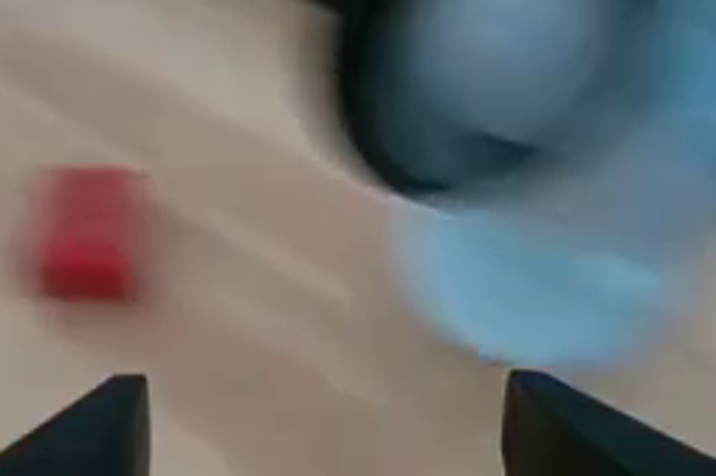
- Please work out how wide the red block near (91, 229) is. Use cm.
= 5
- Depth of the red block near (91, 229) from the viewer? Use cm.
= 39
